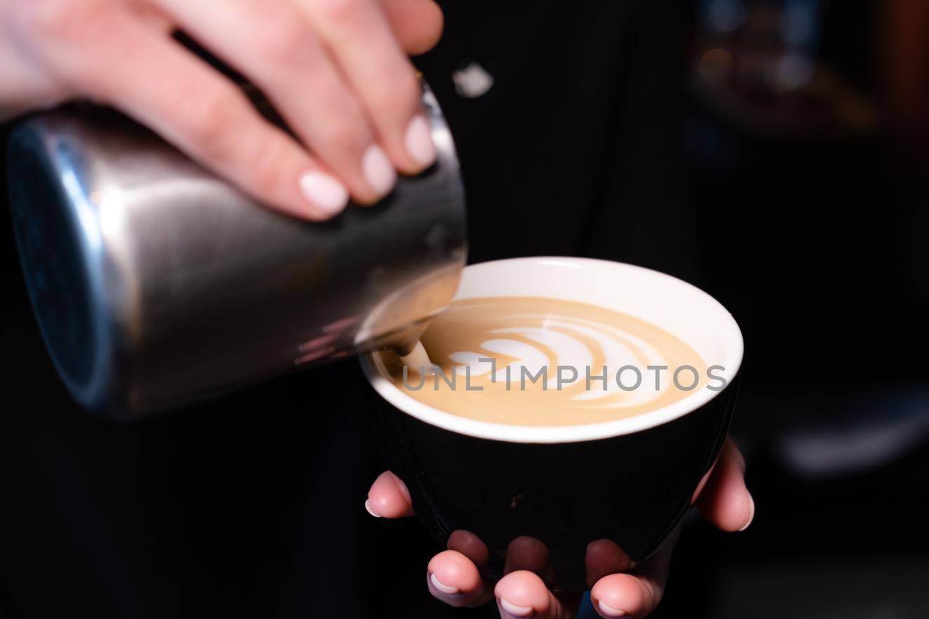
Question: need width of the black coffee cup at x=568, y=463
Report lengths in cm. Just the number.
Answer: 9.9

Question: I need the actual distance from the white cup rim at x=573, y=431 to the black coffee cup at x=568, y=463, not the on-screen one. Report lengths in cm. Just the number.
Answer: 0.9

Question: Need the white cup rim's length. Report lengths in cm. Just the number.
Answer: 9.5

